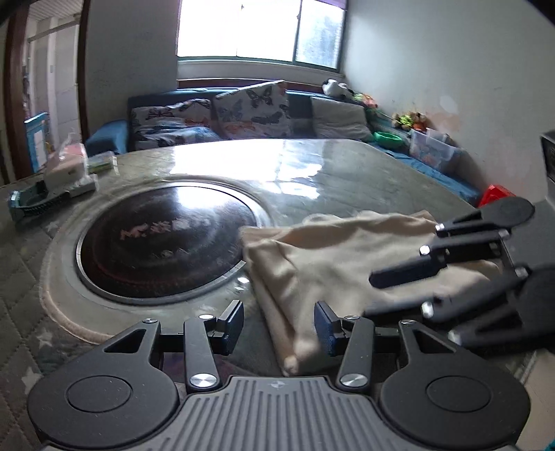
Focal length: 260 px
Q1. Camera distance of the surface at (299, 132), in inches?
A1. 83.4 inches.

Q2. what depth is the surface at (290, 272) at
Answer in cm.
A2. 21.1 centimeters.

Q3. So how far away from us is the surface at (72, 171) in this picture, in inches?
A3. 13.0 inches.

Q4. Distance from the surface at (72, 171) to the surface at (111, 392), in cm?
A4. 46.3 centimeters.

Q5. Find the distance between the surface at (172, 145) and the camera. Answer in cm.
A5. 147.1 centimeters.

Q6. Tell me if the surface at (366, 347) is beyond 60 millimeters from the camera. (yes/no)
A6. Yes.

